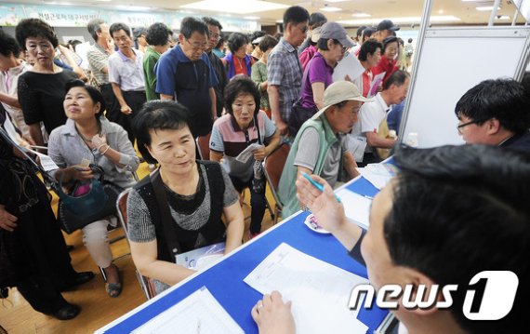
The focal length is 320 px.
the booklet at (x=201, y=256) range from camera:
4.1 feet
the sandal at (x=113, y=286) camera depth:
5.6 feet
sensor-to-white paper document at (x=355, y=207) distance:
4.4 feet
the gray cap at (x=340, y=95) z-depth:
4.9 feet
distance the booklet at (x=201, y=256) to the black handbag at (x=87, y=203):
2.3 feet
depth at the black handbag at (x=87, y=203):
5.1 feet
